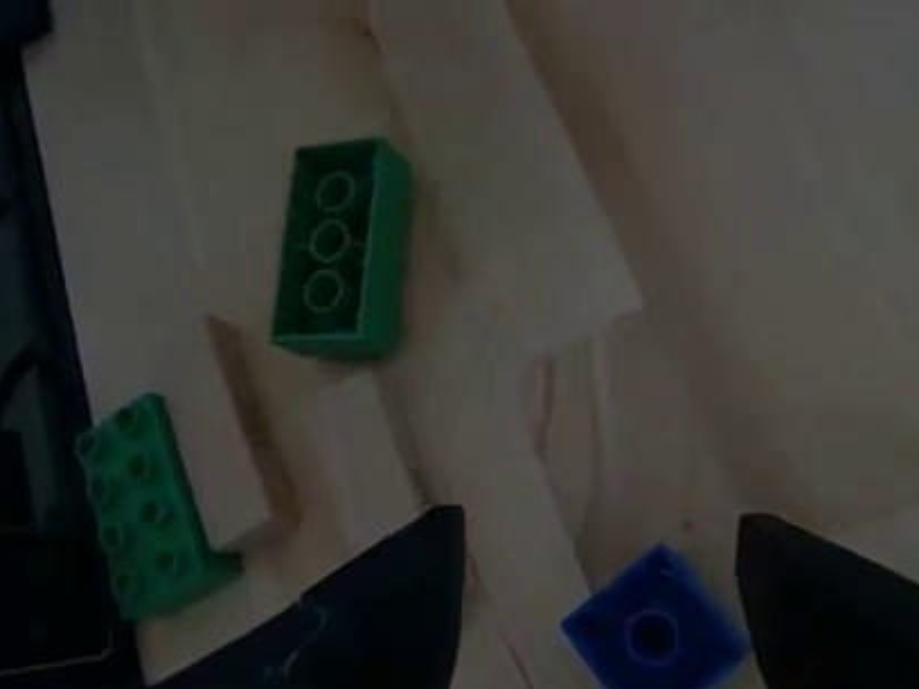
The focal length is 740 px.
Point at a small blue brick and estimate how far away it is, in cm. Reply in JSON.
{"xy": [661, 645], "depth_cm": 17.3}
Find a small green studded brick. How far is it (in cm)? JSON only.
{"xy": [165, 566], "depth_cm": 21.9}
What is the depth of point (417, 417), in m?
0.225
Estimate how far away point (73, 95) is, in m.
0.300
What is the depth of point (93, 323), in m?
0.272
